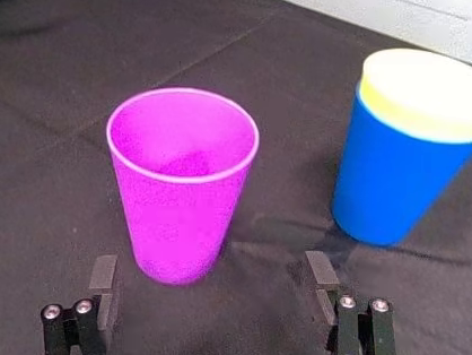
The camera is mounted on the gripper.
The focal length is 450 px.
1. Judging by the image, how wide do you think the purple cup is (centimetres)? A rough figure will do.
Roughly 6 centimetres
